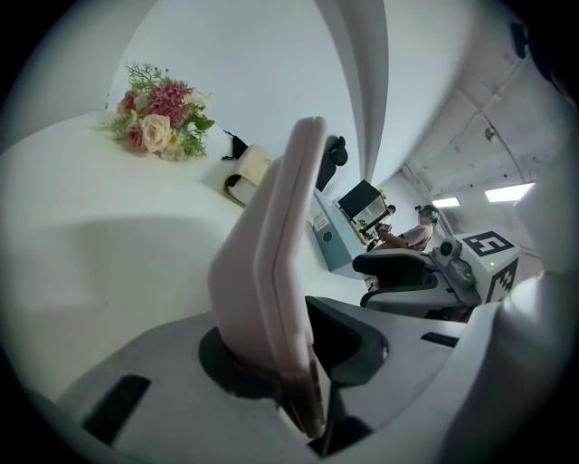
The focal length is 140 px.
Question: Out of the point at (208, 159) and the spot at (270, 254), which one is the farther away?
Answer: the point at (208, 159)

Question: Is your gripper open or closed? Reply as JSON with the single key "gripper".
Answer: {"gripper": "closed"}

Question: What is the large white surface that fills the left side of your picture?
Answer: It is a white table.

Question: At what distance from the camera does the point at (350, 180) appear?
Answer: about 7.3 feet

Question: What's the camera depth reading for the point at (336, 191)?
Answer: about 7.5 feet

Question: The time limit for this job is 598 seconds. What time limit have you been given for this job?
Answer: The time limit for this job is 598 seconds.

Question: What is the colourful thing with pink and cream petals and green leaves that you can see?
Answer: It is a bunch of flowers.

